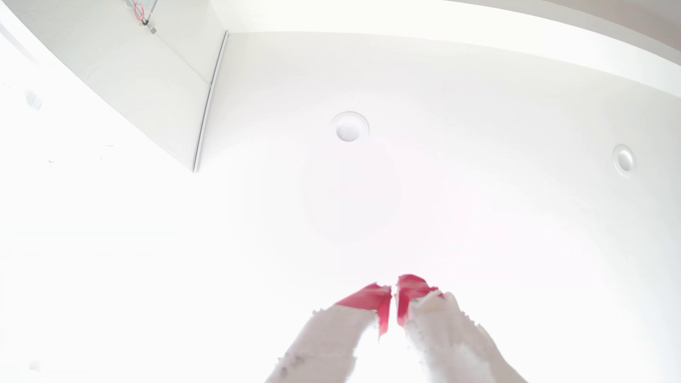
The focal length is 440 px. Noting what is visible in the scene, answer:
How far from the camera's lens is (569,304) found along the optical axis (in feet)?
2.50

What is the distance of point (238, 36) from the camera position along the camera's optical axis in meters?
0.92

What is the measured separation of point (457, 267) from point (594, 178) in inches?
14.75

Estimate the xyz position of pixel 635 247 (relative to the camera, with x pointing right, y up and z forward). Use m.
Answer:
(0.618, -0.106, 0.780)

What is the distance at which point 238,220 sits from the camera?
82.2 cm

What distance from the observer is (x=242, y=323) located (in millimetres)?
776

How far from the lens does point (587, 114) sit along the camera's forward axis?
85.3 centimetres

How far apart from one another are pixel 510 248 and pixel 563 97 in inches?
14.72

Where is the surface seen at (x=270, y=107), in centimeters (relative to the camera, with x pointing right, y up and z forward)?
(-17.9, 19.0, 87.1)

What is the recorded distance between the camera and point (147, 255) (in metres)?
0.86

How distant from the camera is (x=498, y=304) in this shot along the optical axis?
0.77m

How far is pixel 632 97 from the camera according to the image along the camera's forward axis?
865 mm

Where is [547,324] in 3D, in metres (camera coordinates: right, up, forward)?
(0.372, -0.245, 0.756)

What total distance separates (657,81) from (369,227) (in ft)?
2.81

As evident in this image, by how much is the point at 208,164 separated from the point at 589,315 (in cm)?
84.9

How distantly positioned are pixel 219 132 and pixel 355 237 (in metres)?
0.36

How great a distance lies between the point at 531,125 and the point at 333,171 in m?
0.42

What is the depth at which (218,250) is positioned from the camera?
81.1cm
